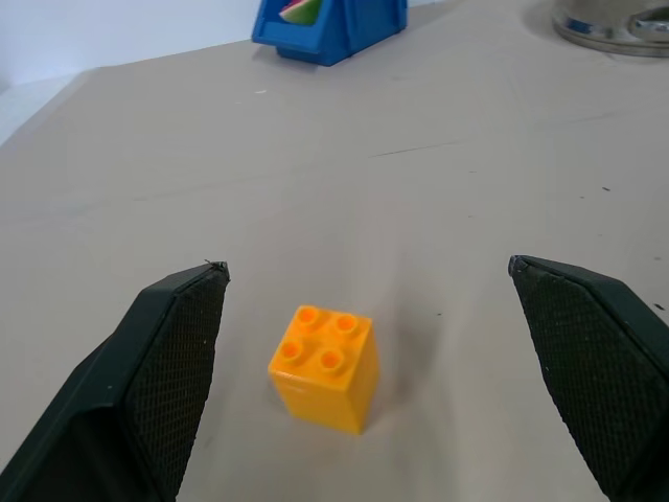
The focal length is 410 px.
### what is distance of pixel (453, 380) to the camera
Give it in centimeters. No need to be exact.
~17cm

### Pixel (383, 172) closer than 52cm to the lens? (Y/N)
Y

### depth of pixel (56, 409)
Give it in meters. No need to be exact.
~0.06m

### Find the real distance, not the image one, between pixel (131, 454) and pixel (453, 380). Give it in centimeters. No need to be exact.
~14cm

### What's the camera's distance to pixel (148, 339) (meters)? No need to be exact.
~0.06m

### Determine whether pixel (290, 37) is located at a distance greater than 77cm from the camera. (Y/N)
N

